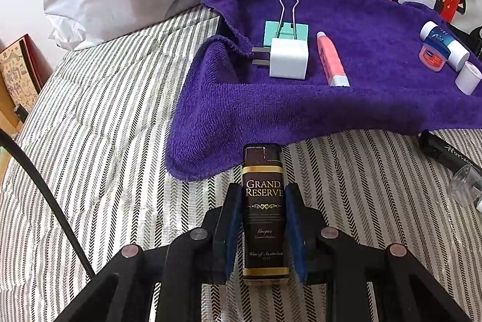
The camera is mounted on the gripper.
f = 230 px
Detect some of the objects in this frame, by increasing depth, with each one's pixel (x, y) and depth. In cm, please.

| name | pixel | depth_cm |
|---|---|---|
| white power adapter | [289, 58] | 15.8 |
| pink tube | [336, 76] | 15.8 |
| small petroleum jelly jar | [434, 54] | 19.0 |

